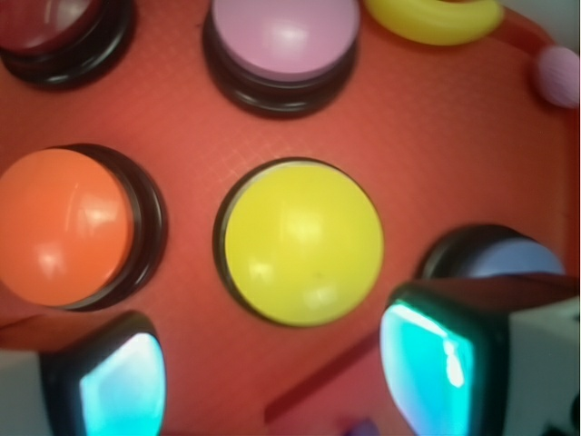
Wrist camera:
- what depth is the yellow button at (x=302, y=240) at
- around 129 mm
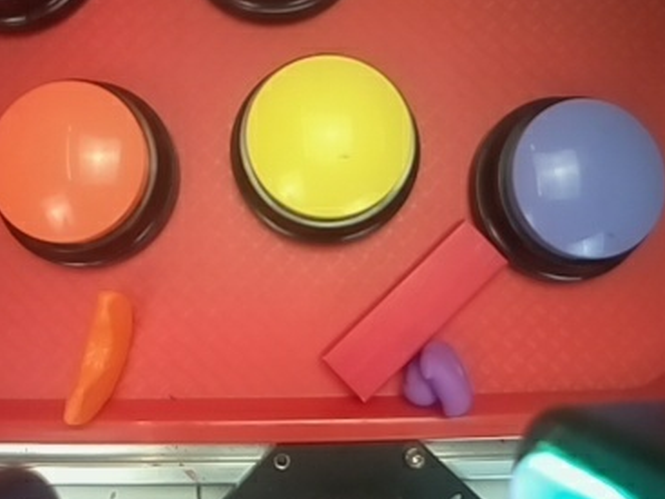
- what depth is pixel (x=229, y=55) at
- around 295 mm
